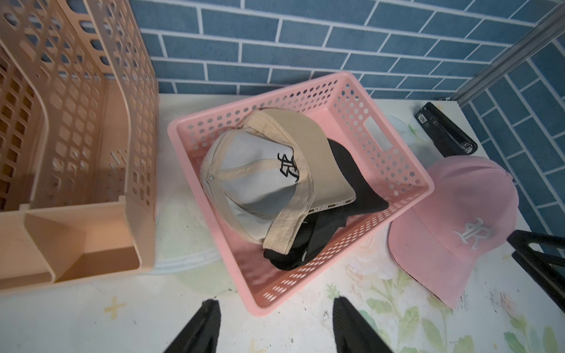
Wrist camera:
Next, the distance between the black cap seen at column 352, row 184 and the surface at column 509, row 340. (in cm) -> 38.6
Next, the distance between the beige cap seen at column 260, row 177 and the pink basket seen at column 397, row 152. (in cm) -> 25.4
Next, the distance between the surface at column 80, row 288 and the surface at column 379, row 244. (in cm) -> 44.6
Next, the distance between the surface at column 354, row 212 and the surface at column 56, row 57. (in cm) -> 43.6
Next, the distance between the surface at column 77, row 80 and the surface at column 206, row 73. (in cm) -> 19.0
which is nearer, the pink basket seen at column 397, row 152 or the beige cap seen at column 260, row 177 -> beige cap
